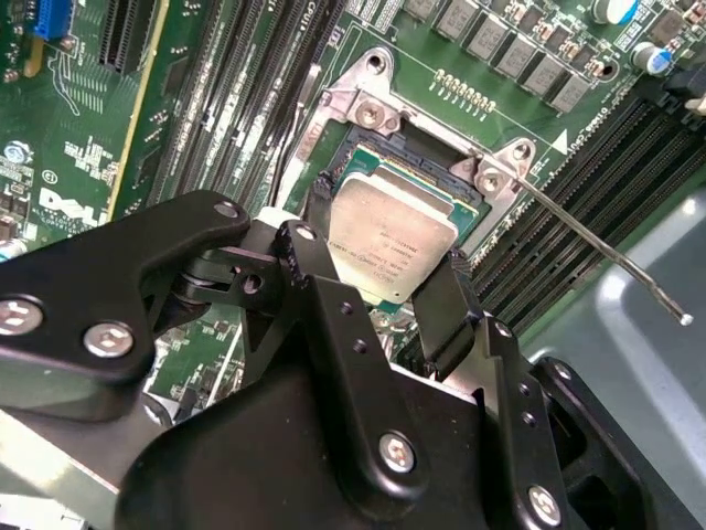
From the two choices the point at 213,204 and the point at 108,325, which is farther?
the point at 213,204

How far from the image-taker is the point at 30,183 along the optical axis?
15.4 cm

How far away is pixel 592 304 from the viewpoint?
0.174 meters

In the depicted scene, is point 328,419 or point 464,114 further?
point 464,114

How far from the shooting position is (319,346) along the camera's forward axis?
0.258 ft

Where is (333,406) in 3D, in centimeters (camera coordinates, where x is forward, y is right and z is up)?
(6.9, -0.3, -2.3)

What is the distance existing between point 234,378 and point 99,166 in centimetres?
11.1

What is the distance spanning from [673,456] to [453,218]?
9.6 cm

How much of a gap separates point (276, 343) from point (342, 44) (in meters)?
0.088

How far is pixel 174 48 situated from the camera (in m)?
0.110

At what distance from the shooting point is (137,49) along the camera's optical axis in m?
0.125

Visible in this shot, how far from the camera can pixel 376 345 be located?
0.082 meters

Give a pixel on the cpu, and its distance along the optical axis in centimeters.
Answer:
(392,248), 14.7 centimeters

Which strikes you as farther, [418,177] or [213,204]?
[418,177]

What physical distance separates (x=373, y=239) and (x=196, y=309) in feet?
0.212

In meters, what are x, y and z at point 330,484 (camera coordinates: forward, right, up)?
(0.061, -0.003, -0.031)

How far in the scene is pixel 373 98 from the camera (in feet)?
0.431

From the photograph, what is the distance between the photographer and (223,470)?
5.5 cm
